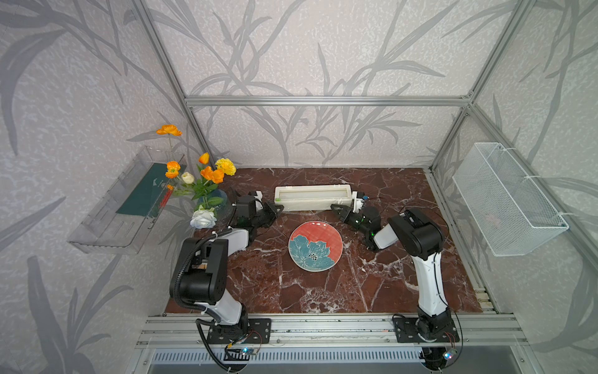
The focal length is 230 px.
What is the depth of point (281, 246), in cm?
94.3
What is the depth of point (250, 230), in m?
0.720
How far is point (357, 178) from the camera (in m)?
1.189
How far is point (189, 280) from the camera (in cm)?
46.5
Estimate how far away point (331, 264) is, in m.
0.877
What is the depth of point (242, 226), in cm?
73.7
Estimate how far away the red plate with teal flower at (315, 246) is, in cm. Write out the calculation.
Actual size ≈ 20.8 cm
Opposite edges: (303, 223), (327, 268)
Apparent size = √((327 − 303)² + (268 − 223)²) = 51 px
Depth = focal length × actual size / apparent size = 230 × 20.8 / 51 = 93.8 cm
